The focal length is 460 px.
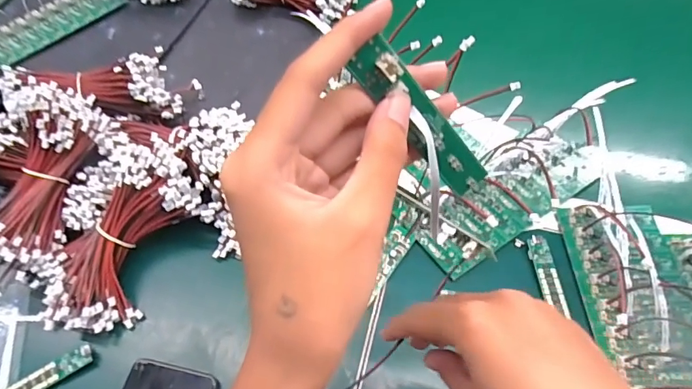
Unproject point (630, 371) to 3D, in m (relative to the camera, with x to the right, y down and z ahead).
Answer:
(0.212, 0.132, 0.359)

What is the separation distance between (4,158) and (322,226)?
407mm

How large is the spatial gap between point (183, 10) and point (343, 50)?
53.1 centimetres

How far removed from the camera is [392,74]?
6.91 inches

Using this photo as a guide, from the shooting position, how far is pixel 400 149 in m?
0.173

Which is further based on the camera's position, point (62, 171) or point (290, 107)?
point (62, 171)

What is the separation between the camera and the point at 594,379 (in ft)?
0.600

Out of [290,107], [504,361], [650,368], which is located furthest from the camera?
[650,368]

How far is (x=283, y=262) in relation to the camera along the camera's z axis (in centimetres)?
16.1

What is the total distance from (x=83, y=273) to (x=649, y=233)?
48.9 cm

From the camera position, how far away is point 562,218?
0.433 meters

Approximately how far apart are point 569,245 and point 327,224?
0.330 meters

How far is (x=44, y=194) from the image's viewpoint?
39.3cm

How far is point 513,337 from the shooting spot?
0.192 meters

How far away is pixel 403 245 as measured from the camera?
416 mm

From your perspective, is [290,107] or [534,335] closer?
[290,107]

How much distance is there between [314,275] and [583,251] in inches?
13.06

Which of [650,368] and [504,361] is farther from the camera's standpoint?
[650,368]

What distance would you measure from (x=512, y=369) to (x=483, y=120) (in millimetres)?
342

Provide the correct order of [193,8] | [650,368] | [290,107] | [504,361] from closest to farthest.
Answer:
[290,107] → [504,361] → [650,368] → [193,8]

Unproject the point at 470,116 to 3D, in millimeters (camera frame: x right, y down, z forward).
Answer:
(130, -83, 495)

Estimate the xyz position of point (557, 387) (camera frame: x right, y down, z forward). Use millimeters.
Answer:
(79, 73, 179)

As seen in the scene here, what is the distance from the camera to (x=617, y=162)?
478mm
